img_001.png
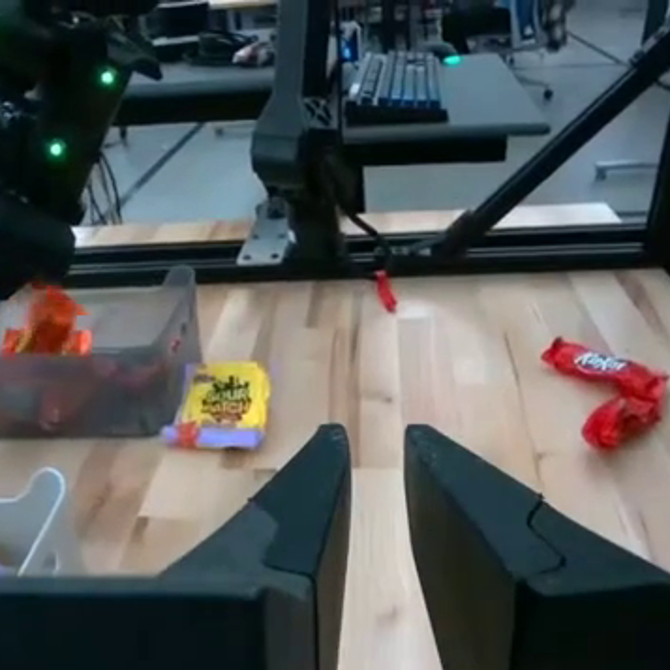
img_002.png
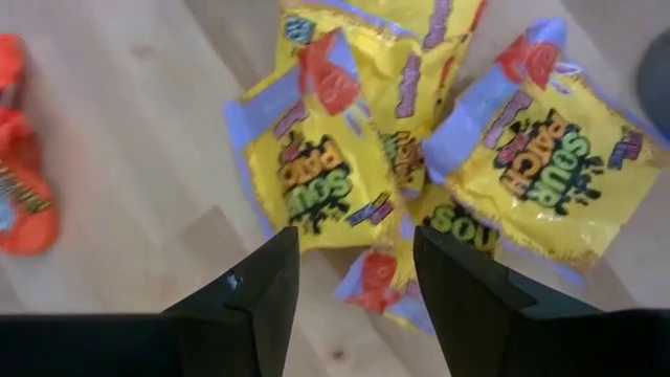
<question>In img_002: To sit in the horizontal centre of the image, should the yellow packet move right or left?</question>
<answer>Left</answer>
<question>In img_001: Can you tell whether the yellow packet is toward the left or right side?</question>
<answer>Left</answer>
